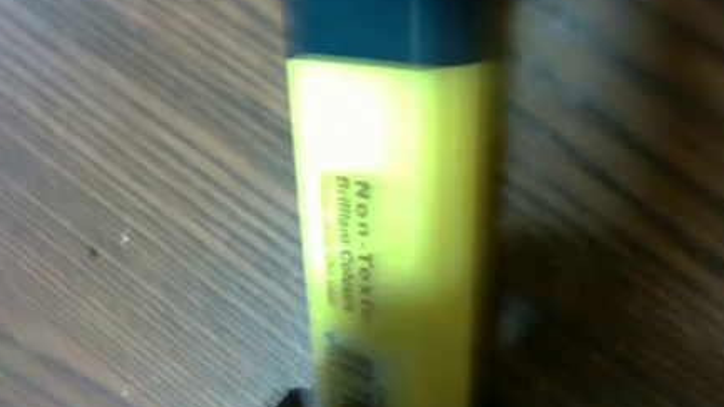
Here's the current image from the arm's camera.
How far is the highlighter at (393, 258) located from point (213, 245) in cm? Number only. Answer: 5.0
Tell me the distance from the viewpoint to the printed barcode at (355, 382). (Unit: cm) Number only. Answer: 7.9
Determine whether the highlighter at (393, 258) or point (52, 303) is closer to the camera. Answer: highlighter at (393, 258)
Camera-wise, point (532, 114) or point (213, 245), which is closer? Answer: point (532, 114)
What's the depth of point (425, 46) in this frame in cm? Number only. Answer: 6.3
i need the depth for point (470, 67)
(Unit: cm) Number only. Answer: 6.6
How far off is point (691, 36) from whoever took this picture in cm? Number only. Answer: 6.0
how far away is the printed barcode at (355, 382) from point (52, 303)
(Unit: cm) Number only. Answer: 10.2
